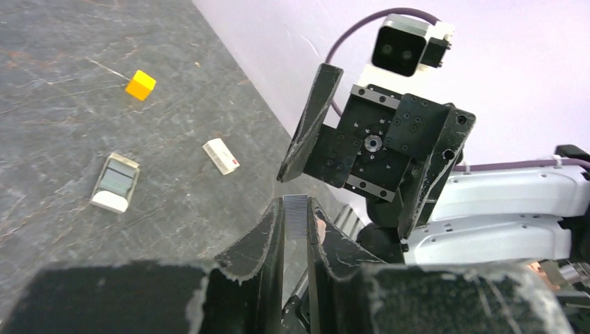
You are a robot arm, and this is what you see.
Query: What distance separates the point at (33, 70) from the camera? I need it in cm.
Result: about 31.2cm
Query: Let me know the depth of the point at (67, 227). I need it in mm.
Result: about 256mm
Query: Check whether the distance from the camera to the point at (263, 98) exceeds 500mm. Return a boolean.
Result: true
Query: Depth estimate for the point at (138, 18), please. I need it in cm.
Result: about 51.6cm
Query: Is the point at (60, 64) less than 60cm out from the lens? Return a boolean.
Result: true
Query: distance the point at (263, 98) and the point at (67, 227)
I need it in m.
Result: about 0.568m
